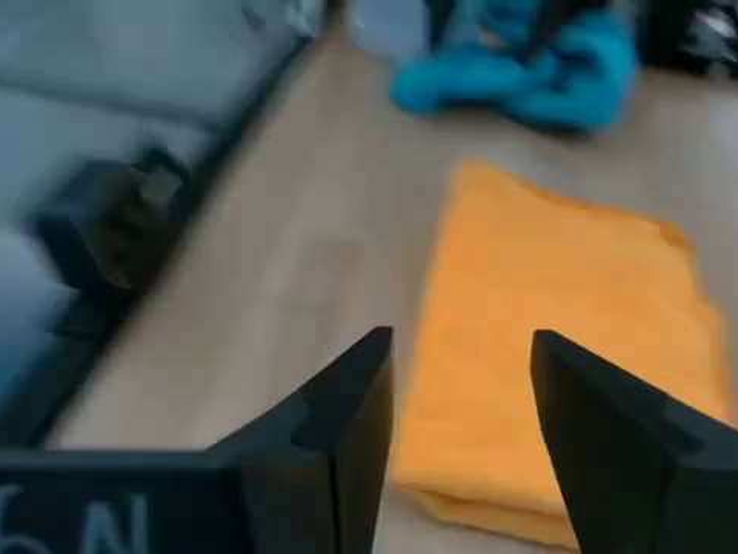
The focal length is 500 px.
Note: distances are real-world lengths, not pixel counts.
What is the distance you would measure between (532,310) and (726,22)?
1.548 feet

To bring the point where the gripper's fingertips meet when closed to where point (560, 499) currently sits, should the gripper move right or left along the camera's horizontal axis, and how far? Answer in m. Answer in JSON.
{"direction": "right", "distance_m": 0.053}

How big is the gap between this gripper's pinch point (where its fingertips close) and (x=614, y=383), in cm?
3.6

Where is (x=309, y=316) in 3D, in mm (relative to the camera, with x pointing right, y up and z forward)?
(-28, -19, 250)

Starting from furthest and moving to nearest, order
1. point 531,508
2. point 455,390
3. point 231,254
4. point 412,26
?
point 412,26 > point 231,254 > point 455,390 > point 531,508

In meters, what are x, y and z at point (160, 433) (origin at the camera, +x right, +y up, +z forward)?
(-0.081, -0.061, 0.205)

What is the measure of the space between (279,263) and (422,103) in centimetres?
19.3

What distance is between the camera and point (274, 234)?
28.6 centimetres

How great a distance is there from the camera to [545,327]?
24.4 cm

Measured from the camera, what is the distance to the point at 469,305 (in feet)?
0.806

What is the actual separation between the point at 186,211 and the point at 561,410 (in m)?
0.252

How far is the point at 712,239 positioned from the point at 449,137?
19.8 cm

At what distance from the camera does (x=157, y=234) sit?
0.260 meters

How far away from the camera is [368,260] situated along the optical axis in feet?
0.915

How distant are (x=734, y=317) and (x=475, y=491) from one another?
20.7 cm

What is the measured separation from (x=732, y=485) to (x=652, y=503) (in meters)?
0.015

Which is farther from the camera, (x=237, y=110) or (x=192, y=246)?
(x=237, y=110)

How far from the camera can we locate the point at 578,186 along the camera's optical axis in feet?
1.142

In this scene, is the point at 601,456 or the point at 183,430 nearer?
the point at 601,456

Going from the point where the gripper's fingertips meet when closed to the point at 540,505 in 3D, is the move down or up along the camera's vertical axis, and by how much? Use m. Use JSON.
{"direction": "down", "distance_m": 0.067}

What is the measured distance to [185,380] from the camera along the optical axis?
0.221 meters

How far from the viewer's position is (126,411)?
0.687 feet

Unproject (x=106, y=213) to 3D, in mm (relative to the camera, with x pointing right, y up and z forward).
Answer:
(-108, 26, 218)

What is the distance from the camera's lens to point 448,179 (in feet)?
1.104

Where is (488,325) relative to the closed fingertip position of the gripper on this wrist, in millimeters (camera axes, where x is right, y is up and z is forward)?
(37, -4, 132)

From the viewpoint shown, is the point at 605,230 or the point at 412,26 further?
the point at 412,26

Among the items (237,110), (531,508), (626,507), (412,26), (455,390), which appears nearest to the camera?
(626,507)
